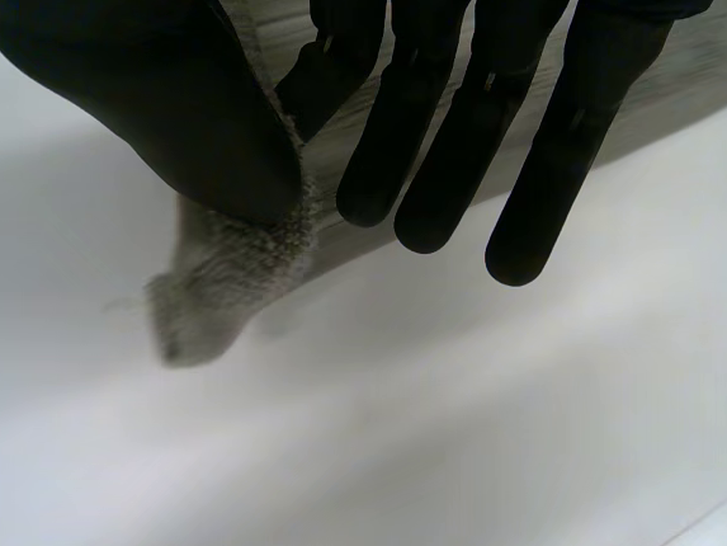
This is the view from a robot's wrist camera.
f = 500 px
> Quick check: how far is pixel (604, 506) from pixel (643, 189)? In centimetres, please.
~15.1 cm
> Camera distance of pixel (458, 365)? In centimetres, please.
~21.1 cm
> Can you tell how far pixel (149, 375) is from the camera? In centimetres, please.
~17.0 cm
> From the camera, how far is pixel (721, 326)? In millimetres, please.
~258 mm
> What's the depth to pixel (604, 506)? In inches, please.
~9.2 in
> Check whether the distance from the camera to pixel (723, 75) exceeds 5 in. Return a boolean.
true
